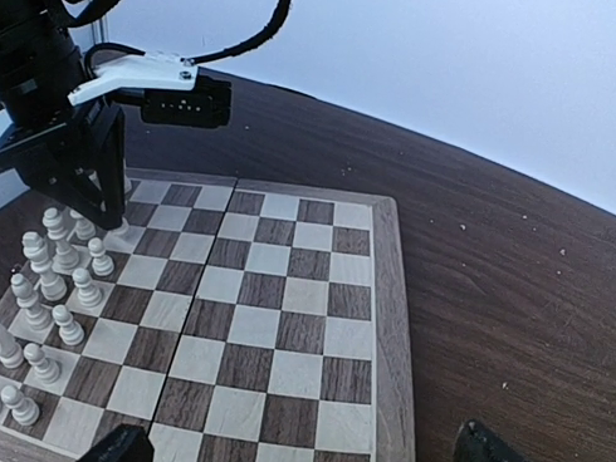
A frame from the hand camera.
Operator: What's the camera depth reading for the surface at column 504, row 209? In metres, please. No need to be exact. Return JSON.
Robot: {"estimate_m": 0.43}
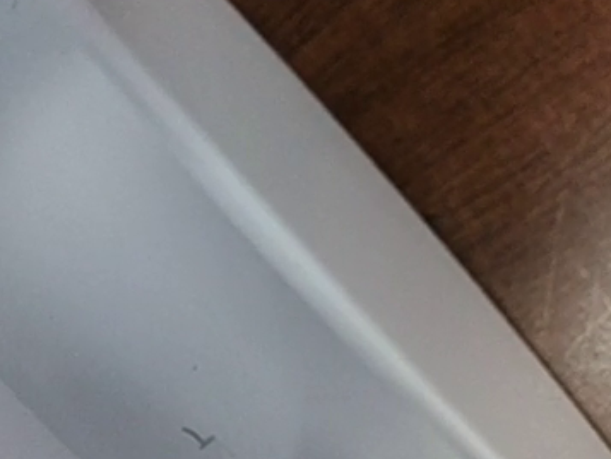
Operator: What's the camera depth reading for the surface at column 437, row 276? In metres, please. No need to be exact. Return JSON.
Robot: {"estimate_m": 0.07}
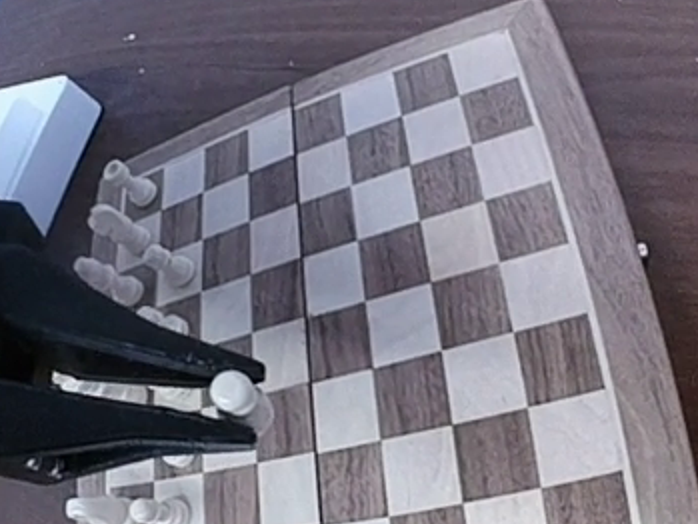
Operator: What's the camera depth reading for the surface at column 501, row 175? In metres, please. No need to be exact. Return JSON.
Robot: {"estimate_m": 0.29}
